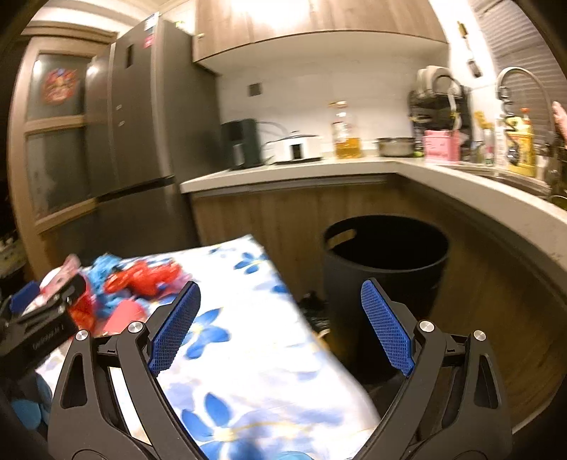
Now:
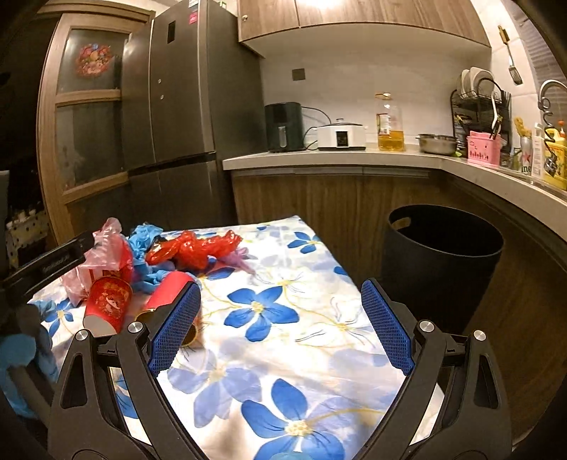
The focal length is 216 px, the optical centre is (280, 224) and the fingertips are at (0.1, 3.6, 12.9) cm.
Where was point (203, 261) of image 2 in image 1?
[153, 288]
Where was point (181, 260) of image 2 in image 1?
[135, 288]
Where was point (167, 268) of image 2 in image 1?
[124, 295]
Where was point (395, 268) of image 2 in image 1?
[330, 288]
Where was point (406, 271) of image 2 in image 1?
[339, 289]
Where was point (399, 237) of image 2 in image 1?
[329, 257]
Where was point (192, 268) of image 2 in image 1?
[145, 295]
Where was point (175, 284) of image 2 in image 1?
[128, 310]
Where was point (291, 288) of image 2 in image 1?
[231, 309]
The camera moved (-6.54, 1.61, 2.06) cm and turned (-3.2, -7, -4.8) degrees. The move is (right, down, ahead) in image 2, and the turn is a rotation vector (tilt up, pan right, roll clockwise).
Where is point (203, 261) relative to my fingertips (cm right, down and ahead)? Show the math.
Match in image 1: (153, 288)
Lens distortion: too large to triangulate
Depth by eye: about 31.9 cm
Right of the camera: about -12.2 cm
Down from the camera: about 5.8 cm
Offset = (right, down, depth) - fingertips = (-12.2, 5.8, 31.9) - (0.1, 3.6, 12.9) = (-12.3, 2.2, 19.0) cm
Between the fingers? no
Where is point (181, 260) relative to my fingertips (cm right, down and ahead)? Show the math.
Match in image 1: (135, 288)
Lens distortion: too large to triangulate
Depth by eye: about 31.7 cm
Right of the camera: about -16.0 cm
Down from the camera: about 5.8 cm
Offset = (right, down, depth) - fingertips = (-16.0, 5.8, 31.7) - (0.1, 3.6, 12.9) = (-16.1, 2.2, 18.8) cm
Between the fingers? no
